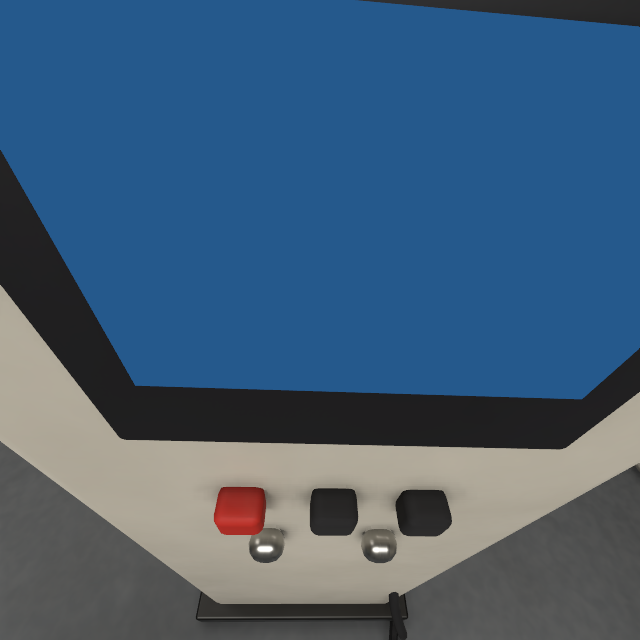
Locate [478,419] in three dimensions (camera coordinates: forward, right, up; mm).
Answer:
(224, 112, -70)

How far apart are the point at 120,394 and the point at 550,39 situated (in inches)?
9.89

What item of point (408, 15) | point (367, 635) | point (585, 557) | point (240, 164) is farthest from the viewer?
point (585, 557)

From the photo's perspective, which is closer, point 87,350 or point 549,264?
point 549,264

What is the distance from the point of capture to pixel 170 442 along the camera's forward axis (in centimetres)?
26.8

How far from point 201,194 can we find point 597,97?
12.7 centimetres

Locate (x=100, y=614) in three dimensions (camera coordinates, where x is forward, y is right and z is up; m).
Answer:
(1.099, -0.763, -1.024)

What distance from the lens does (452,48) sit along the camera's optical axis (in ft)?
0.280

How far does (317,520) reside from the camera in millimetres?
321

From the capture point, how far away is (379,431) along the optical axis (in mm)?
235

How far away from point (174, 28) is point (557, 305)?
0.178m

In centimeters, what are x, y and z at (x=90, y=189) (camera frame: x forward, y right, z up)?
(11.0, -8.0, 4.6)

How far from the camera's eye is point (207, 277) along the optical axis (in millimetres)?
136

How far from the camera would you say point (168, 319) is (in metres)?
0.153

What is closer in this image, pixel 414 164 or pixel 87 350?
pixel 414 164

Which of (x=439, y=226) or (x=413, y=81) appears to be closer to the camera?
(x=413, y=81)

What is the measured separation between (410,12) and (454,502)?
0.442 m

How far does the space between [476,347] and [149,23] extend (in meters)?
0.179

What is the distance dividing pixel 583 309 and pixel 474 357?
5.3 cm

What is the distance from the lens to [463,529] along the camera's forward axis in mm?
460

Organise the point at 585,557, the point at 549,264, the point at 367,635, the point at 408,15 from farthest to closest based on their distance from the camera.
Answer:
the point at 585,557 > the point at 367,635 > the point at 549,264 > the point at 408,15

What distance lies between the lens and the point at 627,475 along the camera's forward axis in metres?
1.580

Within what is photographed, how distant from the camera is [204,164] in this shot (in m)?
0.105
